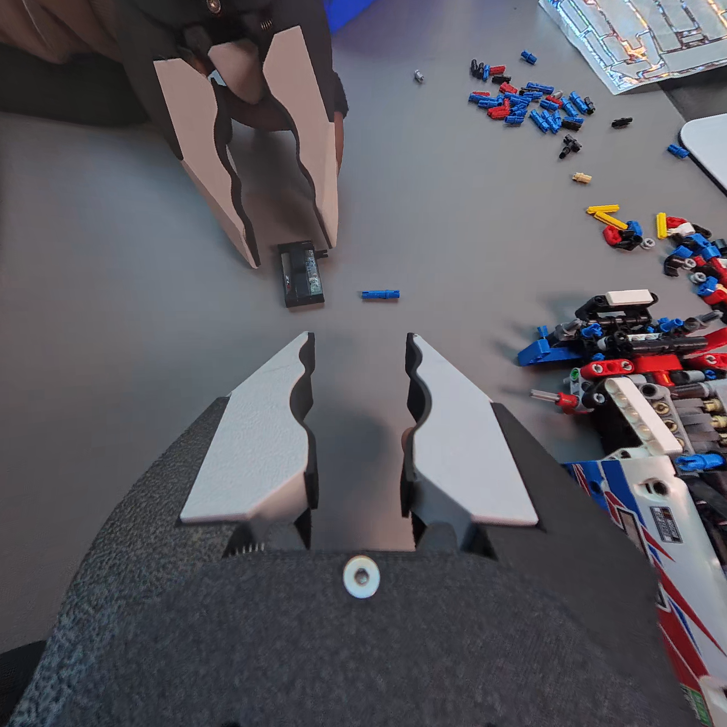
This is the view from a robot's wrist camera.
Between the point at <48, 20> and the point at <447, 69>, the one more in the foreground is the point at <48, 20>.
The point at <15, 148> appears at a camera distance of 0.226 m.
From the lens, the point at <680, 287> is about 0.210 m away.
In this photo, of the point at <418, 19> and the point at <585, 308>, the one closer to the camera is the point at <585, 308>.
